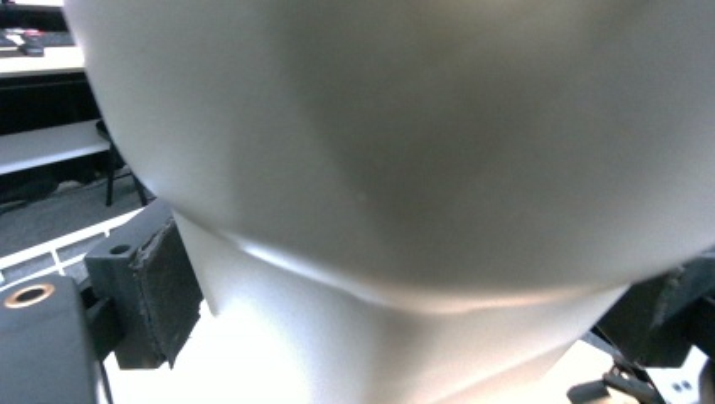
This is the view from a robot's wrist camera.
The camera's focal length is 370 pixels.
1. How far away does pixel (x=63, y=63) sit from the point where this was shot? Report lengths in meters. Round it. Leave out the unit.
1.2
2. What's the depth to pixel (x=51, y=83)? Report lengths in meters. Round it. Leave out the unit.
1.5
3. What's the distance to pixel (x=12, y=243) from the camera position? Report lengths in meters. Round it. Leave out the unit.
1.5
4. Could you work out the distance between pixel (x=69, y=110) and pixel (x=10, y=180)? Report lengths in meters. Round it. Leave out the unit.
0.4
